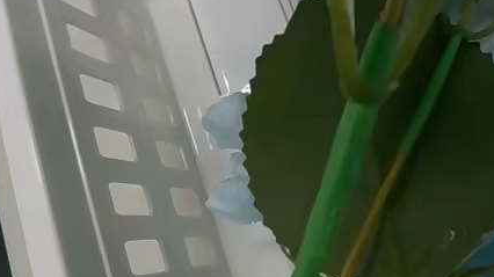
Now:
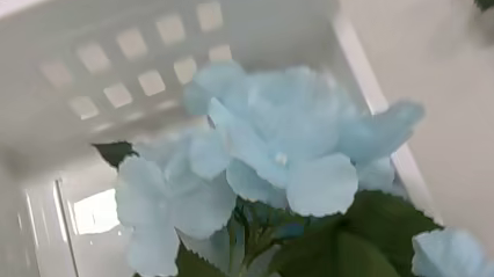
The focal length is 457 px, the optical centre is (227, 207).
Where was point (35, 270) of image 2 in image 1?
[170, 92]
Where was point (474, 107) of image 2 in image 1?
out of view
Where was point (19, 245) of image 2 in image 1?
[147, 60]
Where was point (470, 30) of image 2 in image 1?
out of view
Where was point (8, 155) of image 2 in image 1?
out of view
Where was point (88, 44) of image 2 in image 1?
out of view
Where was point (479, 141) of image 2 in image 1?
out of view
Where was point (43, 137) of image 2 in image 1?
out of view
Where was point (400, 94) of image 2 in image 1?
out of view
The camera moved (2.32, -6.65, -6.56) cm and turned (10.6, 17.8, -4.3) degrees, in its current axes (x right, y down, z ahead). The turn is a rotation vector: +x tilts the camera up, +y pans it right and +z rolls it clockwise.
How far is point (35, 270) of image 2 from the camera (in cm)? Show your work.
In image 1: (170, 92)
Lens distortion: small
Without the rotation = (170, 92) rotated by (-10.6, -17.8, 4.3) degrees = (25, 164)
Shift in y = 164 - 270 = -106 px
Pixels from centre = 164 - 207 = -43 px
Depth = (focal length * move down - pixels from centre * move ahead) / shift = (457 * (-6.65) - (-43) * (-6.56)) / (-106) = (-3039.05 - 282.08) / (-106) = -3321.13 / (-106) = 31.3 cm
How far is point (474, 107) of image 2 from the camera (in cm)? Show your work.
In image 1: out of view, so can't triangulate
Depth ≈ 31.2 cm
